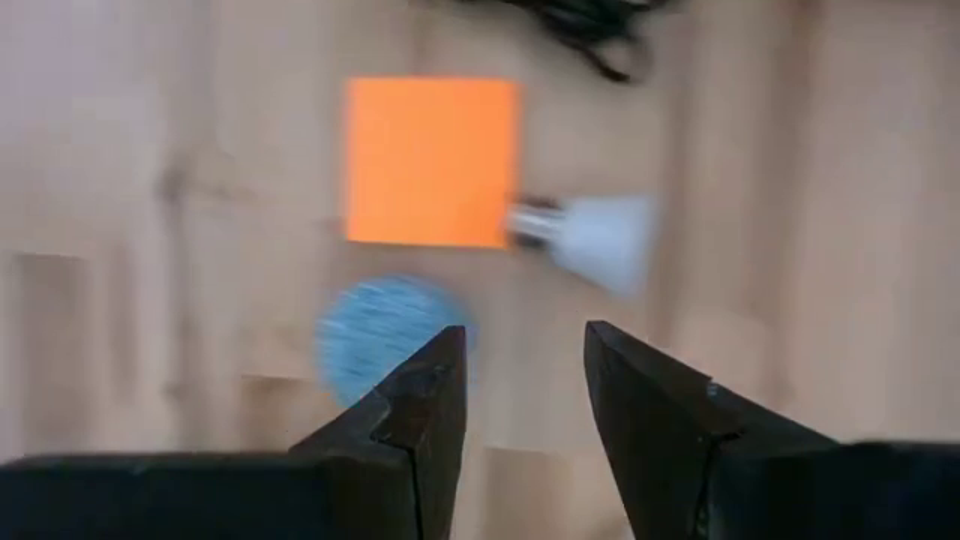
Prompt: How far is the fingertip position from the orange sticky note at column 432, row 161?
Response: 13.6 cm

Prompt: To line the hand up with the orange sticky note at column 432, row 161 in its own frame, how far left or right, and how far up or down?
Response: 3.2 cm left and 2.5 cm up

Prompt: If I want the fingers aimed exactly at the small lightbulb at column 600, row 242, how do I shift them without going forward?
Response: 3.6 cm right and 0.1 cm up

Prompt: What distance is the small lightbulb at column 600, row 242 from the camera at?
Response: 18.6 cm

